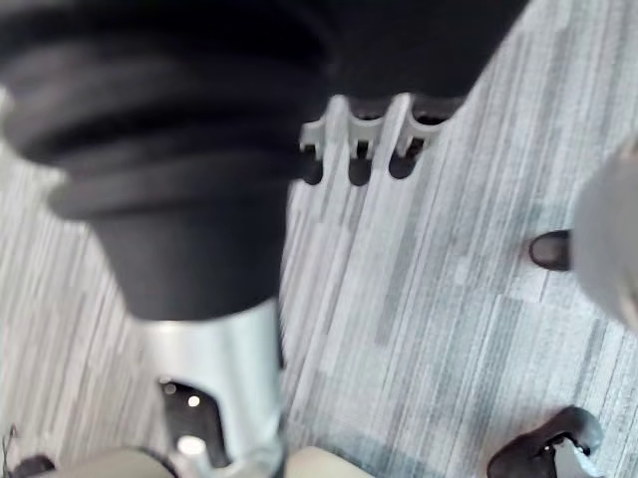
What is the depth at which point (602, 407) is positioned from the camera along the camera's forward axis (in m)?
0.435

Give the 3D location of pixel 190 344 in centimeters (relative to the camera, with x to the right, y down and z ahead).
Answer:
(-2.3, 1.8, 5.6)

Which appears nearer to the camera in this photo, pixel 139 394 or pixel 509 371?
pixel 509 371

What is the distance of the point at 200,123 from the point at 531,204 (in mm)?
631

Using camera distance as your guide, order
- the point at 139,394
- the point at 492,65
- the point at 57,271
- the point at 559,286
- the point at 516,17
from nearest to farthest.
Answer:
the point at 516,17, the point at 559,286, the point at 492,65, the point at 139,394, the point at 57,271

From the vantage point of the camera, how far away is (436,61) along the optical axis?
6.2 centimetres

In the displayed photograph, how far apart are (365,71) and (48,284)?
4.795ft

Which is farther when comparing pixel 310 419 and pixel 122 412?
pixel 122 412

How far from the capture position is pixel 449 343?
539mm

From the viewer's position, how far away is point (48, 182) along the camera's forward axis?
1.192 metres

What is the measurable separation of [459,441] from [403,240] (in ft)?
1.203

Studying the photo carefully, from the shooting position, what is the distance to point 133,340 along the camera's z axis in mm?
877

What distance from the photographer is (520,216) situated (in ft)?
1.735

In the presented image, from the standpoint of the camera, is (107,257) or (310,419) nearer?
(107,257)

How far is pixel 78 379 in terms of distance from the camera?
96.0 centimetres

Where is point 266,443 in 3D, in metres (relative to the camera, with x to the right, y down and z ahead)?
(-0.010, 0.043, 0.066)

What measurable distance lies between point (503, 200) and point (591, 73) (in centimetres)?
27.7

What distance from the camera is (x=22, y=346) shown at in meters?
1.132

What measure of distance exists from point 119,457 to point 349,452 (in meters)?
0.653

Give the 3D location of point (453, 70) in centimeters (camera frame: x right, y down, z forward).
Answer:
(3.1, -4.0, 6.5)

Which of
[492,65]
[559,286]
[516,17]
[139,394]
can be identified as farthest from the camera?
[139,394]

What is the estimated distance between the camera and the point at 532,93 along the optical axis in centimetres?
56.1

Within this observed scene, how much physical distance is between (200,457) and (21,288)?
1615mm
